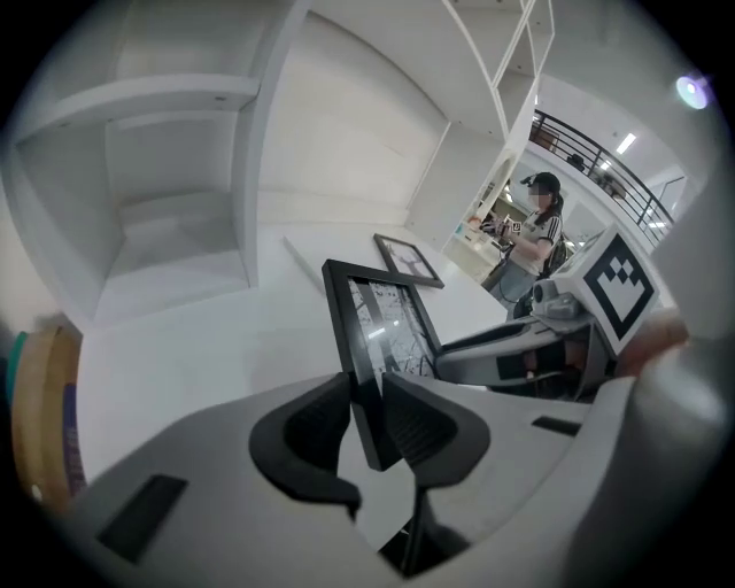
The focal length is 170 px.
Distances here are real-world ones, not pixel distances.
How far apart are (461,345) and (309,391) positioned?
0.149 metres

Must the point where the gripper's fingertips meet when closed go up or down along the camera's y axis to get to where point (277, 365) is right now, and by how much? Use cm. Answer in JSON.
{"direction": "down", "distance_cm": 3.2}

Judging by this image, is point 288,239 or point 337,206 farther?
point 337,206

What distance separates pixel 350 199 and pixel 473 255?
3.447 ft

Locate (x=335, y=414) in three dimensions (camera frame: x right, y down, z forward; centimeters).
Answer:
(-1.8, 7.2, 8.9)

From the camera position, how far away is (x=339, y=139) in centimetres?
36.8

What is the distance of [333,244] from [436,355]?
34.1 centimetres

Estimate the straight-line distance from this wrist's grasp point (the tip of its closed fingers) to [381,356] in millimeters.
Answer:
16

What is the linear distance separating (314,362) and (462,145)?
0.860 metres

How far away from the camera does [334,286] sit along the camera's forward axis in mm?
130

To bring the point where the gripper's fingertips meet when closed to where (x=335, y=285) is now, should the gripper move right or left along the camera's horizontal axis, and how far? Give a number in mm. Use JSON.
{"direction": "left", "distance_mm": 32}

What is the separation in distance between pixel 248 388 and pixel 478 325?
476 millimetres

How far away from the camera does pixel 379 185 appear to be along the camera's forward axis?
56.8cm

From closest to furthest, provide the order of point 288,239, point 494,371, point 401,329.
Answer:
point 494,371, point 401,329, point 288,239

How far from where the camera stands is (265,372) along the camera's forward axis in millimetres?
168

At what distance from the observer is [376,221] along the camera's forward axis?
2.187 feet

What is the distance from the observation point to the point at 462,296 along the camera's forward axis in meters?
0.475

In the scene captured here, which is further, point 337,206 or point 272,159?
point 337,206

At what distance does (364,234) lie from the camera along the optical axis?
1.708ft

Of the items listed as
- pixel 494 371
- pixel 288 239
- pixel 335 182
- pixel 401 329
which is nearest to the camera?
pixel 494 371

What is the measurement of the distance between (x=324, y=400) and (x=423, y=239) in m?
0.799

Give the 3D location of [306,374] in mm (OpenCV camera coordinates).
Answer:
(-70, 96, 183)

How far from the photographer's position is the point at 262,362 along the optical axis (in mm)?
174

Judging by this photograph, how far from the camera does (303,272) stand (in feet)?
1.009

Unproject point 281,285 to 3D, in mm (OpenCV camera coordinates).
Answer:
(-139, -11, 267)

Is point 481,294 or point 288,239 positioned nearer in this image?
point 288,239

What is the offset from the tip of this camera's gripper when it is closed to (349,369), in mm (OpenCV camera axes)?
(-20, -1, 2)
